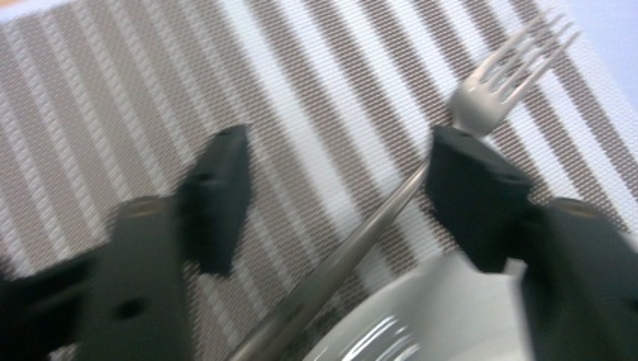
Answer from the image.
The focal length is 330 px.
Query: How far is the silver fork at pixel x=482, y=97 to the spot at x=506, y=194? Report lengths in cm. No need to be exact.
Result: ~8 cm
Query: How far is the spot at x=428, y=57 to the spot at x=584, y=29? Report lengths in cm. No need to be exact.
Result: ~8 cm
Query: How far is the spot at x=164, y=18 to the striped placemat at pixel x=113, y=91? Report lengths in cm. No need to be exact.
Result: ~3 cm
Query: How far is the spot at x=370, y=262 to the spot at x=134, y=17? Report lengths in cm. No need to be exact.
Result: ~13 cm
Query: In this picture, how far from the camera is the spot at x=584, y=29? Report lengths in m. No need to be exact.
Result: Around 0.15 m.
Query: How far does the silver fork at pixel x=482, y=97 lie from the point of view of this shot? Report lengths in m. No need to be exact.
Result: The camera is 0.14 m from the silver fork at pixel x=482, y=97.
